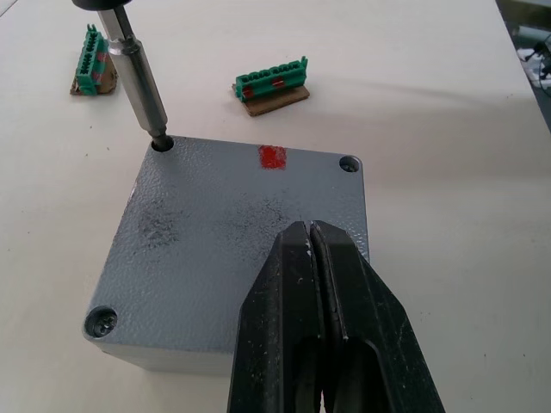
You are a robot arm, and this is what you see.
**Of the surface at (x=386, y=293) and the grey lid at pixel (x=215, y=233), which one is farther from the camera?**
the grey lid at pixel (x=215, y=233)

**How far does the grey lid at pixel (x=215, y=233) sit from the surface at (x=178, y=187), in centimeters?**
2.0 cm

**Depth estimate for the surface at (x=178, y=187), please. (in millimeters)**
99 mm

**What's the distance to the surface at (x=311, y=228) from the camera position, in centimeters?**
10.0 cm

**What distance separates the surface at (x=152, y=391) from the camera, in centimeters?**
10.6 cm

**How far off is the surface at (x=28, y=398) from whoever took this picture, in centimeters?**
10.2 cm

